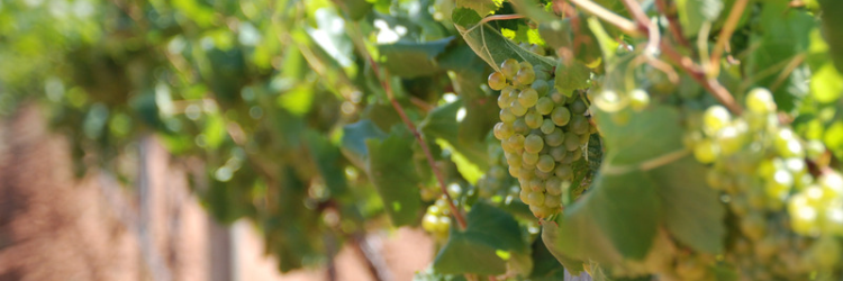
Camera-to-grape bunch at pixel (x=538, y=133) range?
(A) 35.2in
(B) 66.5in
A
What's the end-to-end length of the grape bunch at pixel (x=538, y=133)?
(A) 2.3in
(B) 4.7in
B
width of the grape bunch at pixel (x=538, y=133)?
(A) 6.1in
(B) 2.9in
B
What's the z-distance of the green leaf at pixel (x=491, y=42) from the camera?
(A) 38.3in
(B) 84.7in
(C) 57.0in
A
